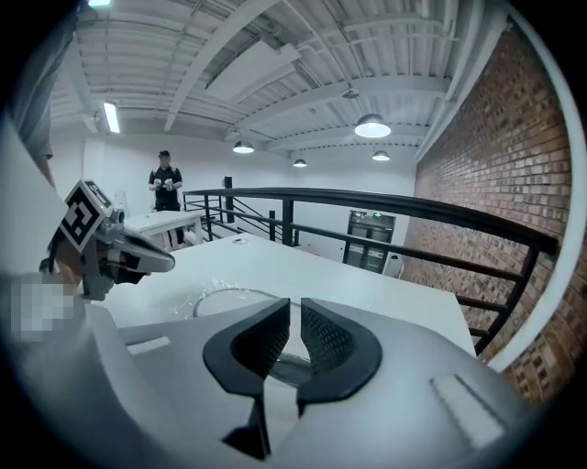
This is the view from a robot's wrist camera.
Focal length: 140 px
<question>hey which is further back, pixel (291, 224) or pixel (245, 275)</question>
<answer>pixel (291, 224)</answer>
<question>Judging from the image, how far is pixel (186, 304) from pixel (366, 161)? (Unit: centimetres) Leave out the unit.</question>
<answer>575.5</answer>
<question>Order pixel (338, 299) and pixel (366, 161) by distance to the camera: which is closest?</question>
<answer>pixel (338, 299)</answer>
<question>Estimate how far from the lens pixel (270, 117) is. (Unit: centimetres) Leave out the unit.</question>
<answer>252.5</answer>
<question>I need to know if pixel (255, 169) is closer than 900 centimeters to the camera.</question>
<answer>yes</answer>
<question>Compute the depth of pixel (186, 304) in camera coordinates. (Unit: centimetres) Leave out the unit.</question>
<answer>20.2</answer>
